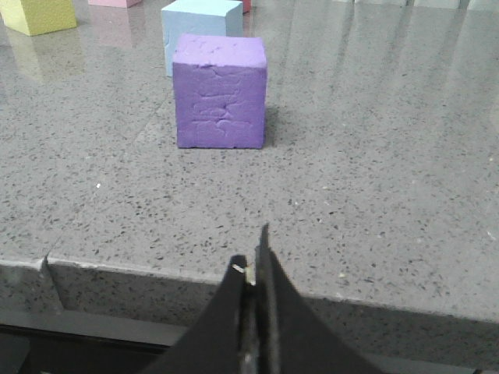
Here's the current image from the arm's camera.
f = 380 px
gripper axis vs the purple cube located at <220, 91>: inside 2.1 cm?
no
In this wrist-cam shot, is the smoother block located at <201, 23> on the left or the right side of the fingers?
left
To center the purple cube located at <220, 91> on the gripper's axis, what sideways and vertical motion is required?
left 21 mm, up 37 mm
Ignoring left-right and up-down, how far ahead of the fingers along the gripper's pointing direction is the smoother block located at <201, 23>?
261 mm
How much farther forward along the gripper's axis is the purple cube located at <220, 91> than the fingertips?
147 mm
